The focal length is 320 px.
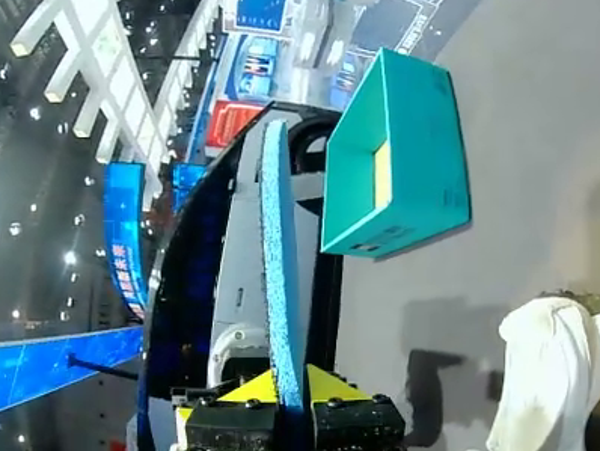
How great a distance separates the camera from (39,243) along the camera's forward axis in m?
4.50

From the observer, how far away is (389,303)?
2.153 feet

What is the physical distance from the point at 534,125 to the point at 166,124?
7956 millimetres

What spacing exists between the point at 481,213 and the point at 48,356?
22.211 ft

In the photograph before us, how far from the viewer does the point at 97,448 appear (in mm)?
4281

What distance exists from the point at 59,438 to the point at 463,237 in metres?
7.58

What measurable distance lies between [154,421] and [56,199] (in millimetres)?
4913

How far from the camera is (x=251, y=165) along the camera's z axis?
9.327 feet

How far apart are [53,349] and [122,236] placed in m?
2.88

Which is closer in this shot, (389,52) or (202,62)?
(389,52)

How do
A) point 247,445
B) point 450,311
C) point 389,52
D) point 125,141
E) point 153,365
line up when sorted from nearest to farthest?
point 247,445 → point 450,311 → point 389,52 → point 153,365 → point 125,141

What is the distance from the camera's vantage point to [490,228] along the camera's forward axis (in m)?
0.38

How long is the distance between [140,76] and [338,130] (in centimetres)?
779.3

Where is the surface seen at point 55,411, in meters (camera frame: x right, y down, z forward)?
(-4.950, 3.592, 4.175)

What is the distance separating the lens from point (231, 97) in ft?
23.18

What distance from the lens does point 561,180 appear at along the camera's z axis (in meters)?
0.26

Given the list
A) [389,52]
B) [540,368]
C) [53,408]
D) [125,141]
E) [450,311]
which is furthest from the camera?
[125,141]

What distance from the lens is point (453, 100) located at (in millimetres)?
487

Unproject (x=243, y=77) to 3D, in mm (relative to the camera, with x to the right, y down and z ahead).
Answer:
(-1326, -3561, 7015)

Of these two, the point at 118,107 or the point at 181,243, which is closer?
the point at 181,243

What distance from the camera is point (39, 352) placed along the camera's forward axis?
13.370 ft

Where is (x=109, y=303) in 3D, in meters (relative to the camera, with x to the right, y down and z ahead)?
(-4.404, 1.726, 6.276)

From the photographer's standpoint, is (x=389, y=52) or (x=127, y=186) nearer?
(x=389, y=52)
